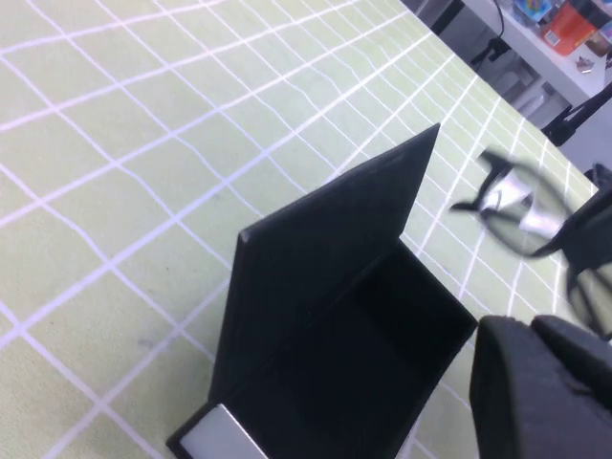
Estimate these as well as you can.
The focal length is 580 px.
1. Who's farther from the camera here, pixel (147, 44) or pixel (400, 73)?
Pixel (400, 73)
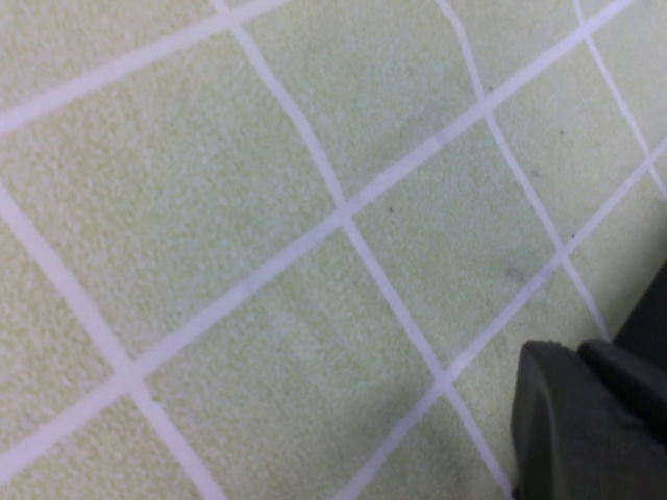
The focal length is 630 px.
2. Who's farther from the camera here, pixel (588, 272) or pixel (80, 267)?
Pixel (588, 272)
